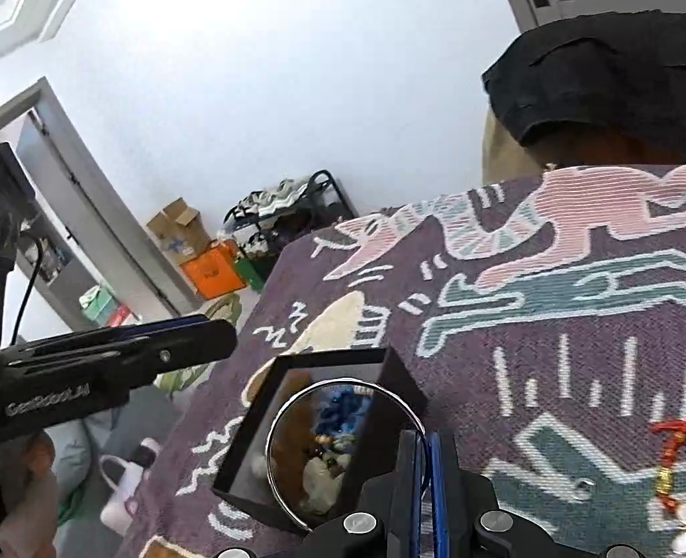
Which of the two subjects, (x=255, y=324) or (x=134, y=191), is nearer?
(x=255, y=324)

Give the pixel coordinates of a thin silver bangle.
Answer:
(284, 445)

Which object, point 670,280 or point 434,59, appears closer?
point 670,280

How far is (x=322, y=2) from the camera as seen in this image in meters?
1.421

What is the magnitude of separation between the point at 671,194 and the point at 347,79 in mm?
1567

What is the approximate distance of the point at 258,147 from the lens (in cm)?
201.2

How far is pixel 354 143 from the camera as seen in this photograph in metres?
1.818

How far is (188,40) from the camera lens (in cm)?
171.1

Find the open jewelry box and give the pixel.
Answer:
(376, 376)

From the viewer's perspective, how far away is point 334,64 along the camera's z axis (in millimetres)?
1598

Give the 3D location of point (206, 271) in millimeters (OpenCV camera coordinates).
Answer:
(-910, -71, 2624)

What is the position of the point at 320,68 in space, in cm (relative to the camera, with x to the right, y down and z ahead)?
(-13.7, -92.3, 162.8)

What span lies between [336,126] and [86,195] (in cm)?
184.5

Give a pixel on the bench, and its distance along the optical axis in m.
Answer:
[615, 312], 0.244 m

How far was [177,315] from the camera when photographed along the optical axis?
2935 millimetres

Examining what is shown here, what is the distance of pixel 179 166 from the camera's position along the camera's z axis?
2.282 metres

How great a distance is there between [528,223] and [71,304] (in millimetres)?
3822

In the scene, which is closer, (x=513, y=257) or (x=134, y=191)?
(x=513, y=257)

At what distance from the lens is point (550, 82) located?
1.559 feet

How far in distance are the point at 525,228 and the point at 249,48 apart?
5.818ft
